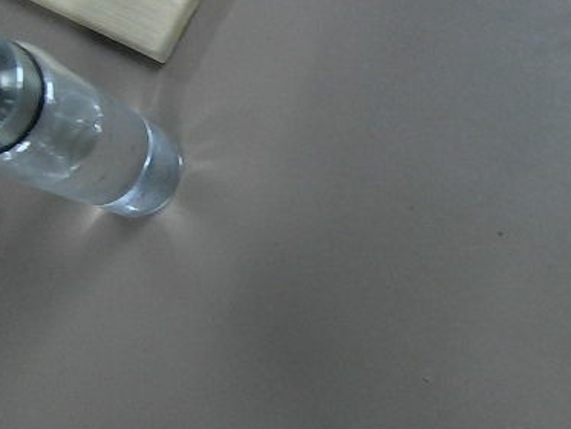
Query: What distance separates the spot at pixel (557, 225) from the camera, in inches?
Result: 15.8 in
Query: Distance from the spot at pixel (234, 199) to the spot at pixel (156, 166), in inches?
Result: 2.1 in
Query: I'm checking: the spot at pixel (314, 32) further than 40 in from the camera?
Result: nope
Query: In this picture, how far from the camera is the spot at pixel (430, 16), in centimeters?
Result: 43.5 cm
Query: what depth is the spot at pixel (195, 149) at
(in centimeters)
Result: 45.6 cm
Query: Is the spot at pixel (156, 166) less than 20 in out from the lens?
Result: yep
